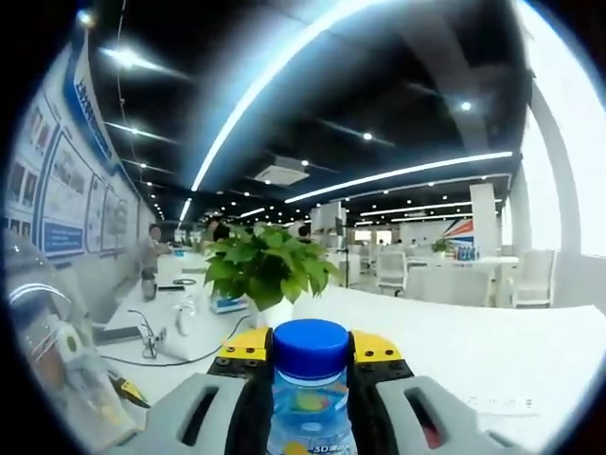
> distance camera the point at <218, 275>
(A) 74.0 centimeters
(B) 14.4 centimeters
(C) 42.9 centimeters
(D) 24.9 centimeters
C
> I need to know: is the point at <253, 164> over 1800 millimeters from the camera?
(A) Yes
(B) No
A
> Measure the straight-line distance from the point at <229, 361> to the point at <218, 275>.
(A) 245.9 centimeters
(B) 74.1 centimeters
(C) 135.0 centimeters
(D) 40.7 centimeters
D
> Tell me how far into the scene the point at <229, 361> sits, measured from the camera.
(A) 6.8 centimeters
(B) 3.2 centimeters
A
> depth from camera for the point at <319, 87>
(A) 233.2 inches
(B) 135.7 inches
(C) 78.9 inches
C
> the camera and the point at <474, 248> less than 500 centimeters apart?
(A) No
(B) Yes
B
